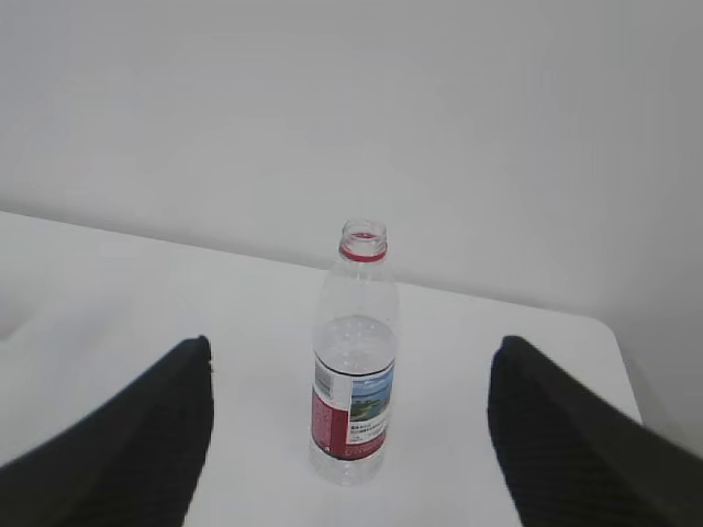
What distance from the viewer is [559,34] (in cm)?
49.5

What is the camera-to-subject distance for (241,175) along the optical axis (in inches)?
25.90

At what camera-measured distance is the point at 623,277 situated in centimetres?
62.0

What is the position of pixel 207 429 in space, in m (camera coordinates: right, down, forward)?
(-0.030, 0.038, 0.111)

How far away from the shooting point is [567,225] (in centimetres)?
60.2

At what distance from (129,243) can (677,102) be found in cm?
64.1

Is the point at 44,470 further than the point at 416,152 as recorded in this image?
No

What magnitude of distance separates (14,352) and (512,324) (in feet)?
1.717

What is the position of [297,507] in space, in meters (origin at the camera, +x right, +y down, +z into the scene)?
(-0.044, 0.204, 0.419)

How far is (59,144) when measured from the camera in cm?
69.1

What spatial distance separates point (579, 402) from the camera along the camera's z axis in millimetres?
88

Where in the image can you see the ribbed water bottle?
[354, 356]

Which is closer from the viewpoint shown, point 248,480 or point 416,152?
point 248,480

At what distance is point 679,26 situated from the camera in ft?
1.547

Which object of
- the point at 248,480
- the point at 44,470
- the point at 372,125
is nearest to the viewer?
the point at 44,470

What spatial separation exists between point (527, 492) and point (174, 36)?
0.591m

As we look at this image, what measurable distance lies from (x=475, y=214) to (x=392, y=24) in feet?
0.743

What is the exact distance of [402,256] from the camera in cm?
66.9
